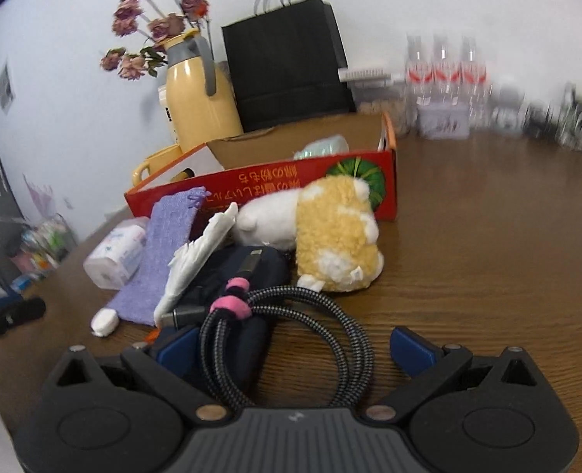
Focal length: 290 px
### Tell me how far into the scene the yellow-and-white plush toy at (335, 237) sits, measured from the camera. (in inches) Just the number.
6.9

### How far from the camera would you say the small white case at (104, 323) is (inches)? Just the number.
8.2

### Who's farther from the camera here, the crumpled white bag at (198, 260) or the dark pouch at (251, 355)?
crumpled white bag

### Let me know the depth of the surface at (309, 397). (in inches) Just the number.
5.4

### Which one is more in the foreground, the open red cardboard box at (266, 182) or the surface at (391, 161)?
surface at (391, 161)

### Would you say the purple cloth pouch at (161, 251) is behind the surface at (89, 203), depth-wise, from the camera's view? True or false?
False

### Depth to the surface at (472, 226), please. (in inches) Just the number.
9.1

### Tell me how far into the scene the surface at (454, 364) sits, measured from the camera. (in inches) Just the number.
2.8

